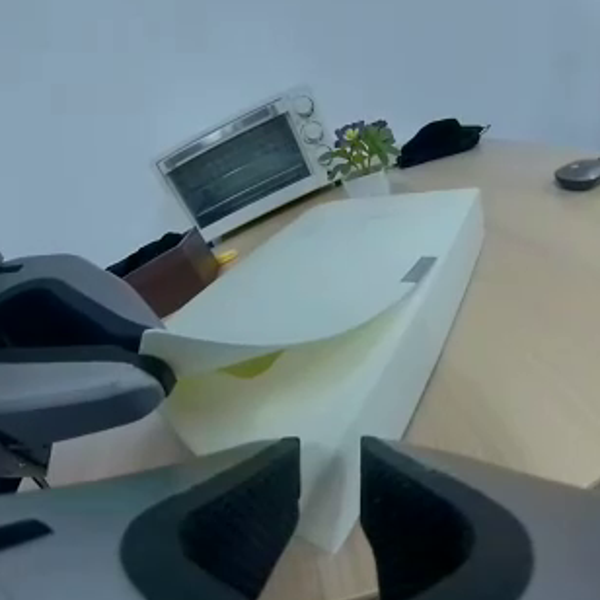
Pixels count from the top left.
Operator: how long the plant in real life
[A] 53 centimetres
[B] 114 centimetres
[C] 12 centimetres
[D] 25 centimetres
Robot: [C] 12 centimetres
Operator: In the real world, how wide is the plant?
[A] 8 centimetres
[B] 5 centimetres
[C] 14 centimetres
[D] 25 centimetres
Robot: [A] 8 centimetres
